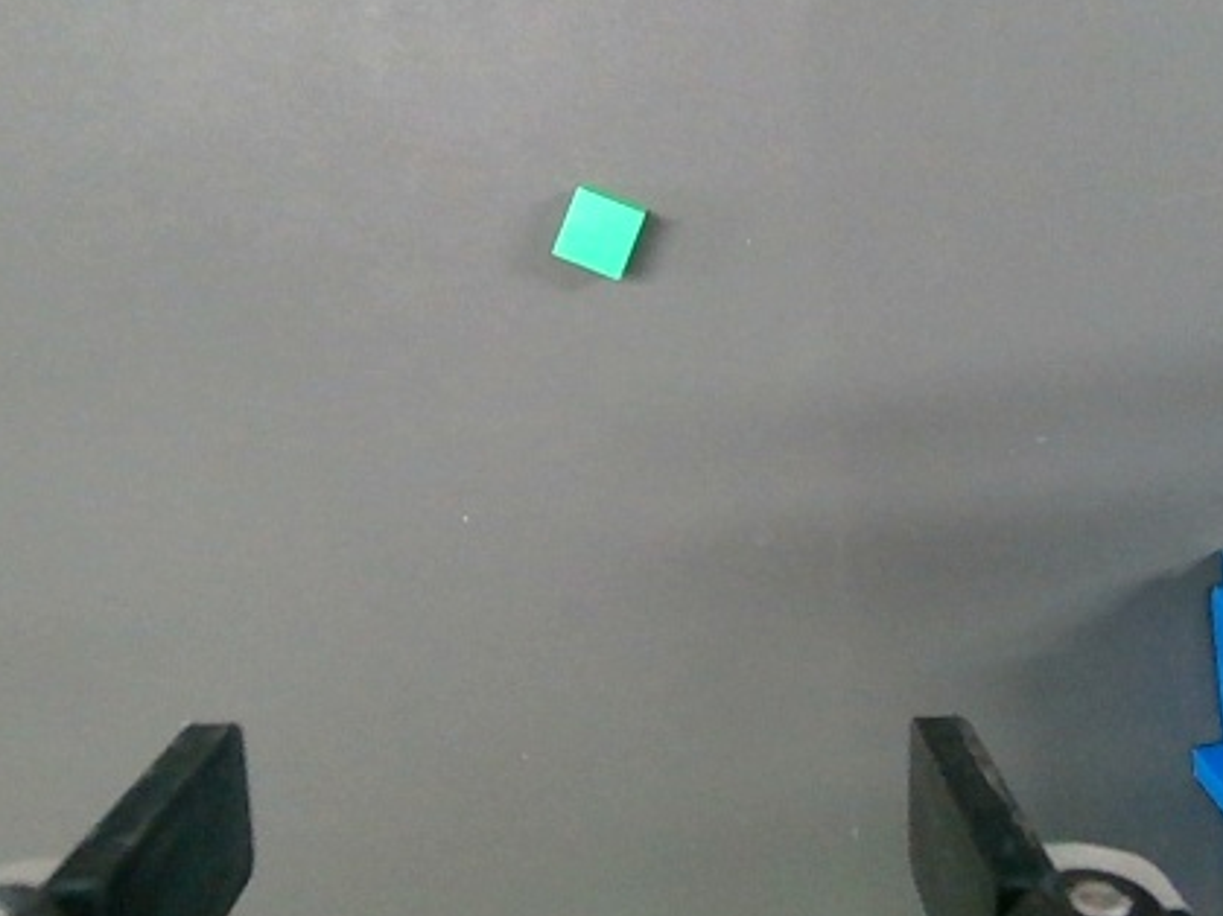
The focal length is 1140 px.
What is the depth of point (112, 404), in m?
0.603
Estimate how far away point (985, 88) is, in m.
0.555
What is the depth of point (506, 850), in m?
0.652
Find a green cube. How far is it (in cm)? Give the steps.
Location: (605, 231)
Endpoints: (584, 271), (616, 196)
Size in pixels = sqrt((616 - 584)^2 + (271 - 196)^2) = 82 px
True size: about 3.9 cm
Distance = focal length * true size / size in pixels = 1140 * 3.9 / 82 = 54.2 cm
